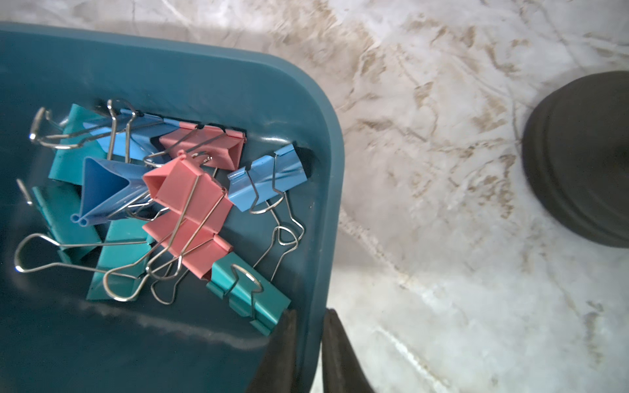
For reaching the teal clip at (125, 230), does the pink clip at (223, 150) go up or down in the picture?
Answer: down
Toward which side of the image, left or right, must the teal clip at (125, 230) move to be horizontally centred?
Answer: right
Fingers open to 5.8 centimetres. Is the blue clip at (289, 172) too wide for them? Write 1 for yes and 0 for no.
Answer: 0
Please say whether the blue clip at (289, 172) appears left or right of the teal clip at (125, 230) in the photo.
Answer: right
